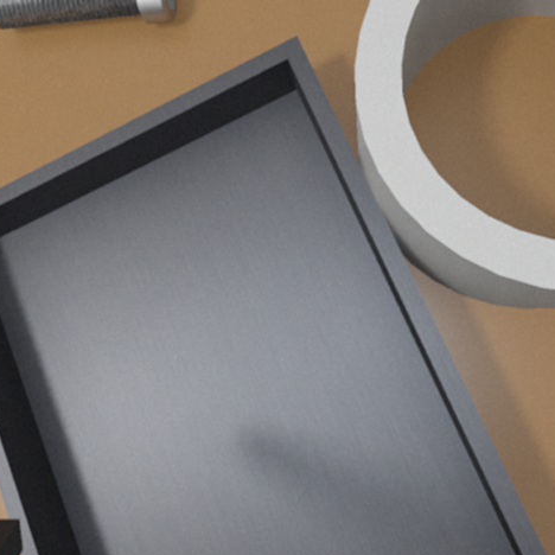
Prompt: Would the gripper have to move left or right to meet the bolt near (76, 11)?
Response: left

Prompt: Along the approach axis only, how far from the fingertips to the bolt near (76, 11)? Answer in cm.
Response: roughly 10.8 centimetres

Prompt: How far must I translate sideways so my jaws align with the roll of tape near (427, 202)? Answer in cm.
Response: 2.6 centimetres right

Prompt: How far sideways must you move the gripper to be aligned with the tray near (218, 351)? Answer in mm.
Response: 20 millimetres left

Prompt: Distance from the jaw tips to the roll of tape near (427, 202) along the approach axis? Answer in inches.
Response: roughly 1.1 inches

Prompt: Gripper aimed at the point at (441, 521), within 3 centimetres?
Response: nope

